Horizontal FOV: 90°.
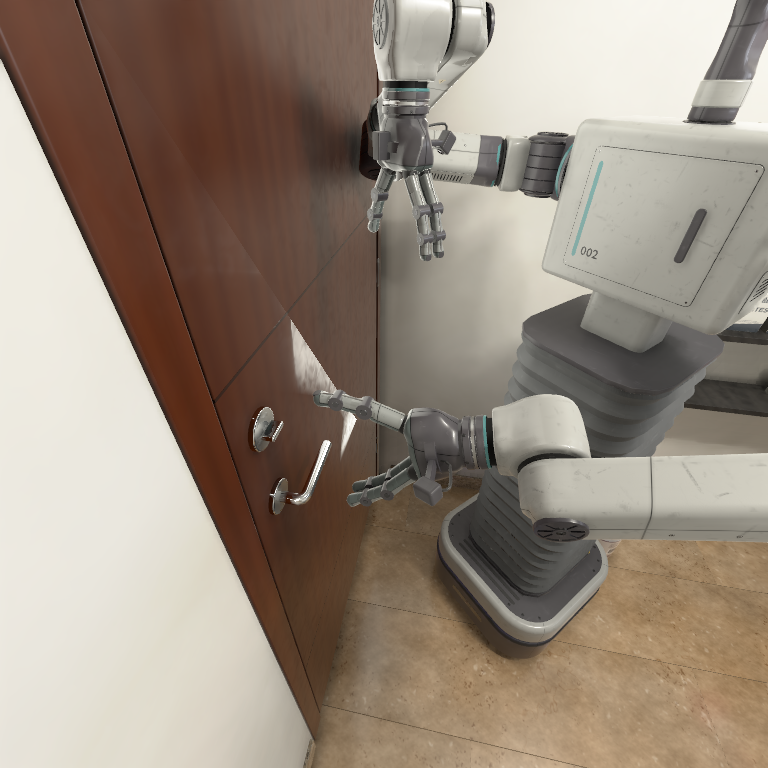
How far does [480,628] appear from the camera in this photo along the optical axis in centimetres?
130.6

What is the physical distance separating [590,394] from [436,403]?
81.9cm

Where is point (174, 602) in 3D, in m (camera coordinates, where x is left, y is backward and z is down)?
(0.202, -0.369, 0.211)

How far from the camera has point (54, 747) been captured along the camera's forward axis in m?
0.257

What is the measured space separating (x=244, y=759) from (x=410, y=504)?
3.931 ft

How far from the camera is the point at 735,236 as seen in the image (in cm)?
55.2

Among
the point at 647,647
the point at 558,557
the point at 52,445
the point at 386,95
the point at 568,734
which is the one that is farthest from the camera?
the point at 647,647

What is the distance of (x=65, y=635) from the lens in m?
0.255

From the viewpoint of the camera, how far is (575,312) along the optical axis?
91.0 centimetres

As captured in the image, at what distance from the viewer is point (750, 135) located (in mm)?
508

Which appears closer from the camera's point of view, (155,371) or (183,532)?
(155,371)

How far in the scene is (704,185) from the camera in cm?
55.9

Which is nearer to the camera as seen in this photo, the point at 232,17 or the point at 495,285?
the point at 232,17

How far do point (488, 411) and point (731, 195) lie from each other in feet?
3.475

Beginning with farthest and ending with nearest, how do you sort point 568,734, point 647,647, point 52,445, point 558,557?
point 647,647
point 568,734
point 558,557
point 52,445

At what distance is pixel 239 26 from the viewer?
360mm

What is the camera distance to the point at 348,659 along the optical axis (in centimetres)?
127.1

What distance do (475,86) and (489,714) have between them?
1746 millimetres

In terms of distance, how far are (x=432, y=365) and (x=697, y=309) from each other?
2.901 feet

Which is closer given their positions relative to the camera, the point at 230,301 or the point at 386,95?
the point at 230,301

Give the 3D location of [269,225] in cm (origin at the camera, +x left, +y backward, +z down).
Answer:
(14.0, -46.6, -19.3)

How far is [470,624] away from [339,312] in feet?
3.969

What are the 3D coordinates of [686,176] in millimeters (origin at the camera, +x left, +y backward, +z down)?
(-452, -572, -310)
